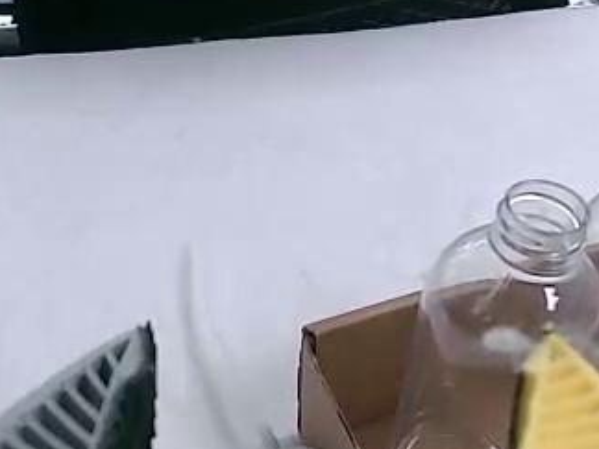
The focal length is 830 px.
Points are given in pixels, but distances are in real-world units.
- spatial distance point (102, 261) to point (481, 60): 23.5 cm
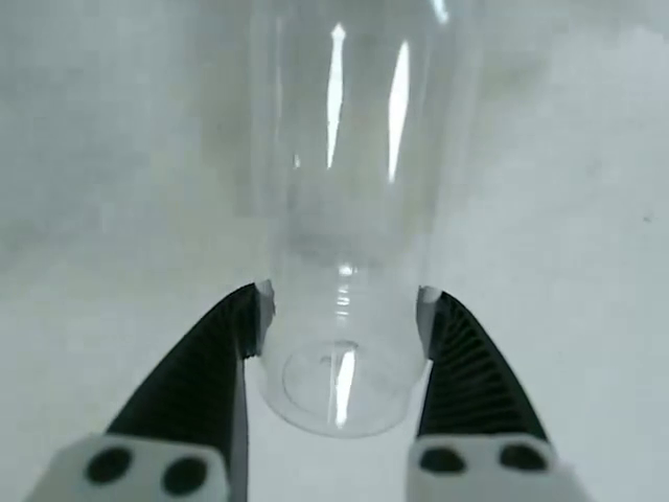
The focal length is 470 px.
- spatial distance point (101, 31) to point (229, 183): 5.0 cm
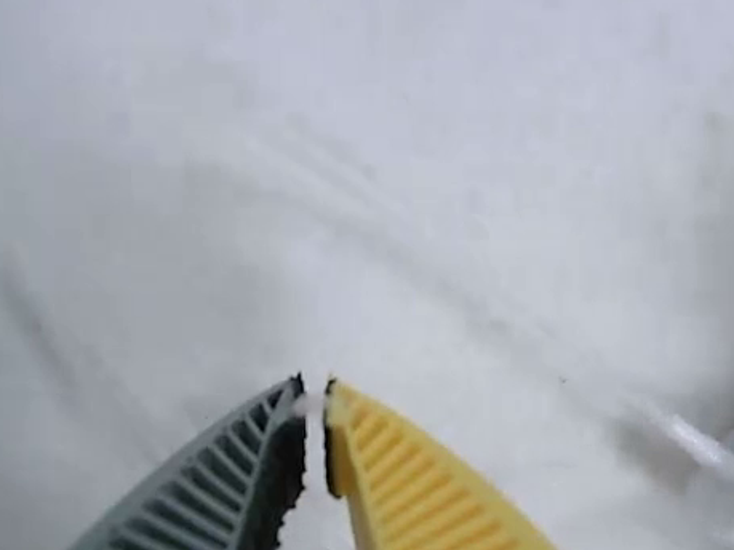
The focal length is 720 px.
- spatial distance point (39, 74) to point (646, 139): 12.4 cm
